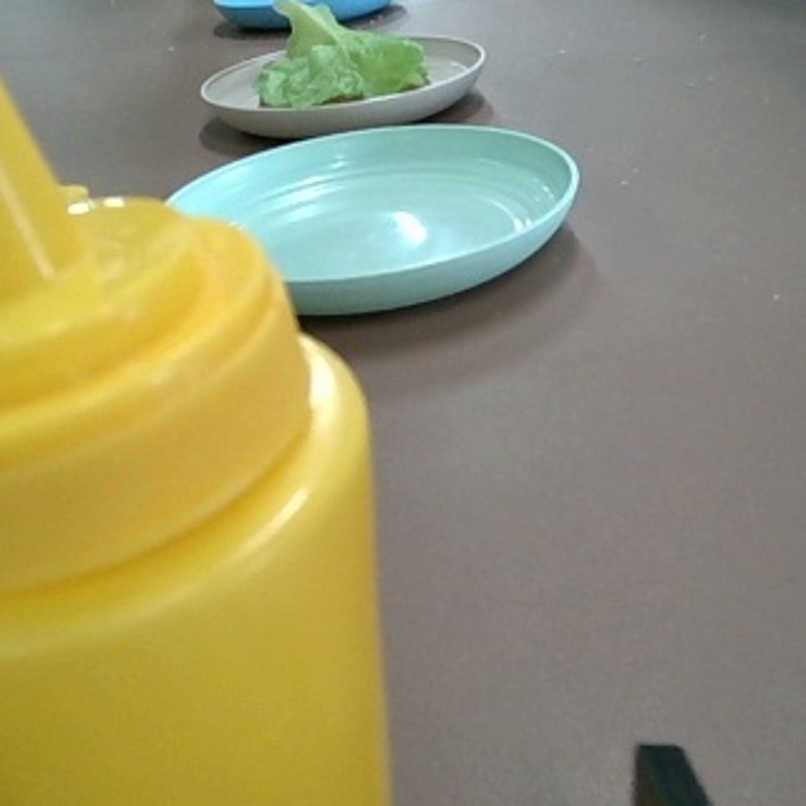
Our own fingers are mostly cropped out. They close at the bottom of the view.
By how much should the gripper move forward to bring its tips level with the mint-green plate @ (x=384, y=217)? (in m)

0.334 meters

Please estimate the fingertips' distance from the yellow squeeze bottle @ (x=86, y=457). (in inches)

4.7 inches

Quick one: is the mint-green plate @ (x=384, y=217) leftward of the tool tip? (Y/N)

Y

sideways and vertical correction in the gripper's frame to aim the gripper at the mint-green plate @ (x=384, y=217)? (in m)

left: 0.019 meters and up: 0.121 meters

